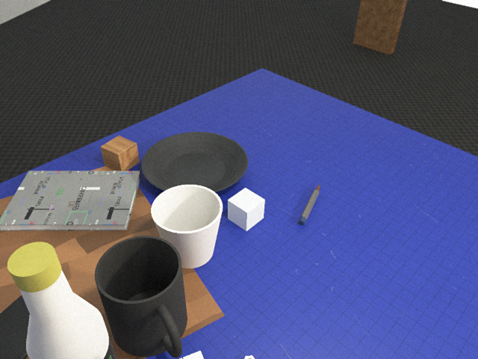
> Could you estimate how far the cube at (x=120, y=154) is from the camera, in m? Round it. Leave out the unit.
0.70
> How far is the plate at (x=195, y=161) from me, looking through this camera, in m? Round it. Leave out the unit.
0.74
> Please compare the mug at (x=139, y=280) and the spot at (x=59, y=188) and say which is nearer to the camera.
mug at (x=139, y=280)
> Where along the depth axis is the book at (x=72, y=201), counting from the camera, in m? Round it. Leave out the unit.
0.64
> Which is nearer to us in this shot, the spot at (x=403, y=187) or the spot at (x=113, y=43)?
spot at (x=403, y=187)
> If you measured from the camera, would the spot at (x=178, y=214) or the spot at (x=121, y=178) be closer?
spot at (x=178, y=214)
